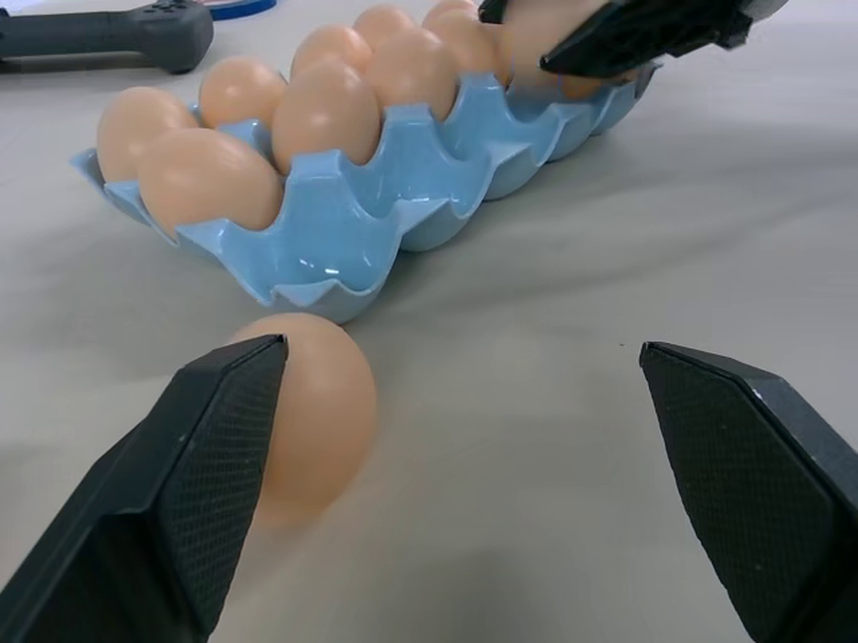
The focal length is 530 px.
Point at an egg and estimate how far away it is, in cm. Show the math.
Location: (141, 114)
Edges: (98, 159), (174, 97)
Apparent size = sqrt((174 - 98)^2 + (159 - 97)^2) = 98 px
Physical size: about 3.5 cm
Depth = focal length * physical size / apparent size = 530 * 3.5 / 98 = 18.9 cm
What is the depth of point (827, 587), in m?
0.059
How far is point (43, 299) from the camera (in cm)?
18.2
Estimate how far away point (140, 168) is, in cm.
16.6
